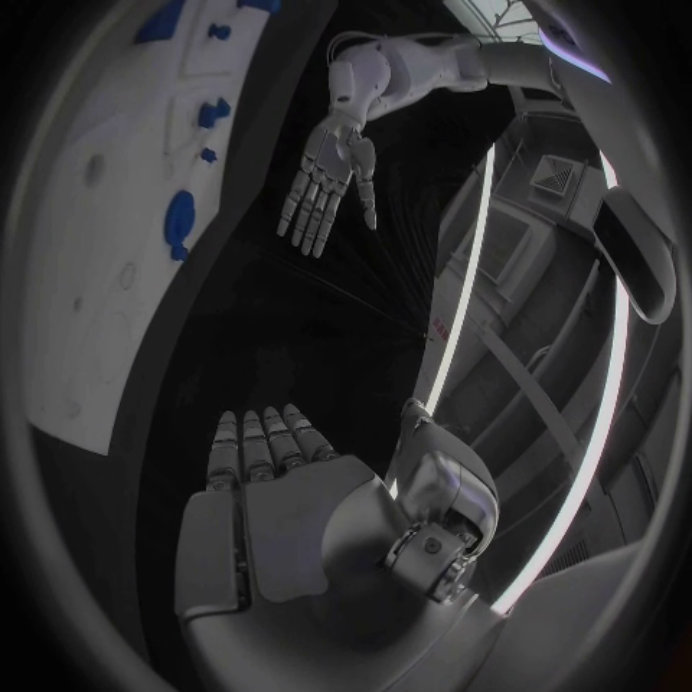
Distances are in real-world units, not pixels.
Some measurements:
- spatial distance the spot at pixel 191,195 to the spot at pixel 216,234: 24.4 centimetres
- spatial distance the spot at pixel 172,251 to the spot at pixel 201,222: 9.6 centimetres
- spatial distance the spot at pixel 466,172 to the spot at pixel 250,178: 149.3 centimetres
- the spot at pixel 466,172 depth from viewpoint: 105.5 centimetres
